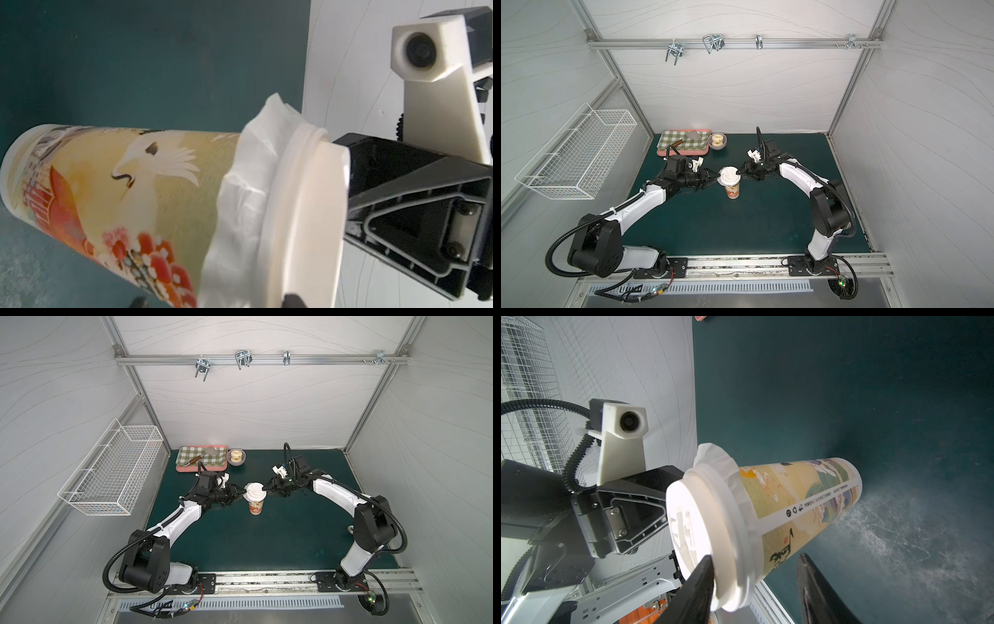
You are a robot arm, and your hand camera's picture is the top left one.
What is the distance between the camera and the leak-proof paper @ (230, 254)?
about 0.099 m
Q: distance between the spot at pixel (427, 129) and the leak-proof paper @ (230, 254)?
about 0.156 m
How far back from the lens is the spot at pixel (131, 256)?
about 0.125 m
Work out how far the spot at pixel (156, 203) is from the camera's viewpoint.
about 0.121 m
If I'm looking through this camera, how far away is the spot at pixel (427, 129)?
about 0.203 m
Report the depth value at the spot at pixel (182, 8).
about 0.308 m
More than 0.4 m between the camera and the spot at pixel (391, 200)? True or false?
false
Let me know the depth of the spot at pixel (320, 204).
about 0.115 m
